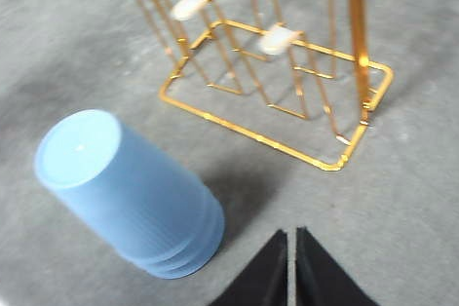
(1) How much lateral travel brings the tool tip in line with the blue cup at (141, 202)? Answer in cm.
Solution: Left: 9.9 cm
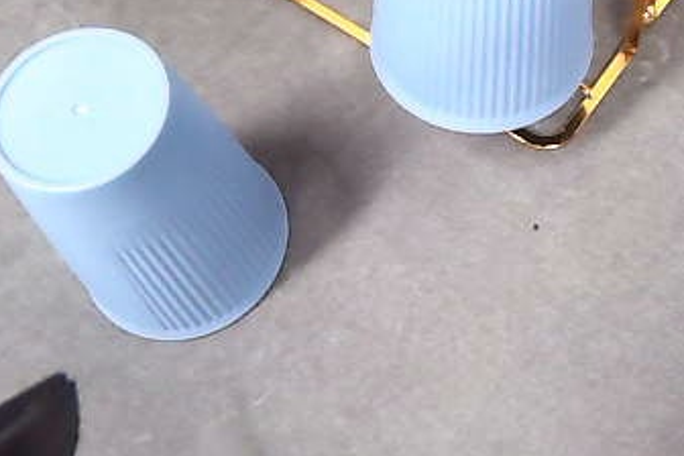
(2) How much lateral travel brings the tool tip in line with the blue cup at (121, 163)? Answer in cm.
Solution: Left: 7.6 cm
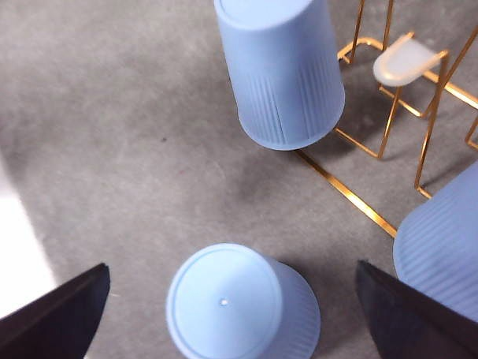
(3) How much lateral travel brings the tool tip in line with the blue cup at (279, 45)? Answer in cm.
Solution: Right: 2.3 cm
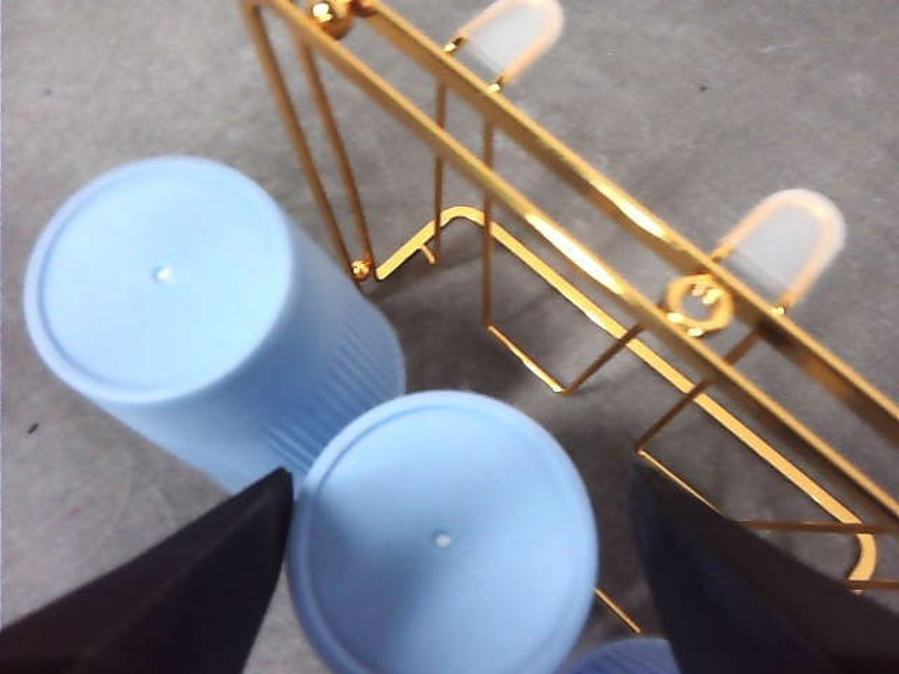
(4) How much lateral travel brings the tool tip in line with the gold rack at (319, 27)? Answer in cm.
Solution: Left: 3.0 cm
